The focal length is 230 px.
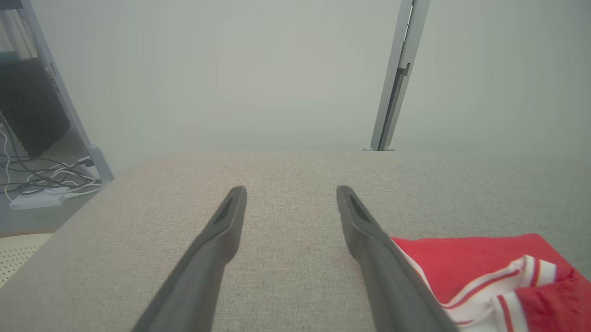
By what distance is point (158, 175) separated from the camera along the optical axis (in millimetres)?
385

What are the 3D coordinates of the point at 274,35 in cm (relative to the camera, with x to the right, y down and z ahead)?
(-5.9, -37.9, 59.3)

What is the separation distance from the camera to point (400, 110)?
28.11 inches

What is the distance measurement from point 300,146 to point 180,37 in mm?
460

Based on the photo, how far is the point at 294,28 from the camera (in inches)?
23.06

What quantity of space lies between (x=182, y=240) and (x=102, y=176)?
2.739ft

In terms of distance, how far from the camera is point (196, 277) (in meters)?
0.063

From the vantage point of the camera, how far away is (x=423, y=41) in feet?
1.981

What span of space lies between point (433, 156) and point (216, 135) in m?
0.625

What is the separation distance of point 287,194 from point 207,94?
1.673ft

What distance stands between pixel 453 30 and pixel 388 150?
0.378 meters

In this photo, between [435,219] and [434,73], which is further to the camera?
[434,73]

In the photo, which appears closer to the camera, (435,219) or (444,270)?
(444,270)

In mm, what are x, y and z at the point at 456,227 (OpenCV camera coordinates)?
(199, 62, 274)

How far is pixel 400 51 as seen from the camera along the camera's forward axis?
0.621 m

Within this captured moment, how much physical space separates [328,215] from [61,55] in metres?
0.876

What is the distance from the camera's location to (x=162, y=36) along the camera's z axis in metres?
0.590

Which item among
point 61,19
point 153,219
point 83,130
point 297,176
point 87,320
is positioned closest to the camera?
point 87,320

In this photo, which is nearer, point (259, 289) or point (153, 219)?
point (259, 289)

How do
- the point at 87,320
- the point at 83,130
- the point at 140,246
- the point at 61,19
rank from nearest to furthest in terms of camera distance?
the point at 87,320 → the point at 140,246 → the point at 61,19 → the point at 83,130

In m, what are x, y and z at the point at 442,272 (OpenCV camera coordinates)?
(0.131, 0.085, 0.198)

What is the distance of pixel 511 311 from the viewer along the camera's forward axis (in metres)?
0.145

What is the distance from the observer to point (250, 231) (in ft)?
0.891
